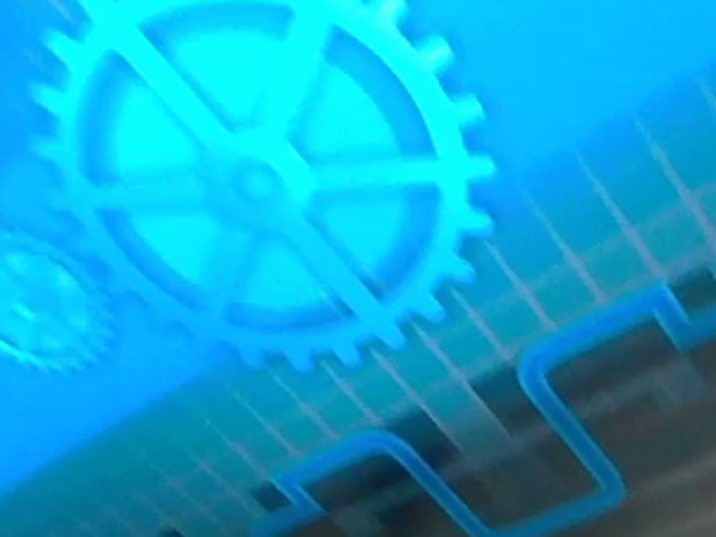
What is the depth value of the surface at (187, 218)? Reply in plain English.
Answer:
Looking through the camera, the surface at (187, 218) is about 61.0cm away.
How far into the scene is the surface at (368, 41), counting from the camera? Reply in plain English.
Answer:
Along the camera's viewing axis, the surface at (368, 41) is 52.8cm out.
What's the camera depth reading for the surface at (125, 184)? Reply in plain English.
Answer:
The camera is separated from the surface at (125, 184) by 60.5cm.
Range to the surface at (433, 437)? Reply in plain English.
Answer:
Judging by eye, the surface at (433, 437) is 67.2cm from the camera.
hey which is further back, the surface at (485, 435) or the surface at (690, 285)
Reply in plain English.
Answer:
Checking the surface at (485, 435) against the surface at (690, 285), the farther from the camera turns out to be the surface at (485, 435).
need distance the surface at (125, 184) to the surface at (368, 41)
Reply in plain English.
Answer:
The direct distance between the surface at (125, 184) and the surface at (368, 41) works out to 18.5cm.
What's the spatial distance between the surface at (690, 285) and the surface at (187, 218)? Reply in plain English.
Answer:
Straight-line distance, the surface at (690, 285) to the surface at (187, 218): 31.7cm.
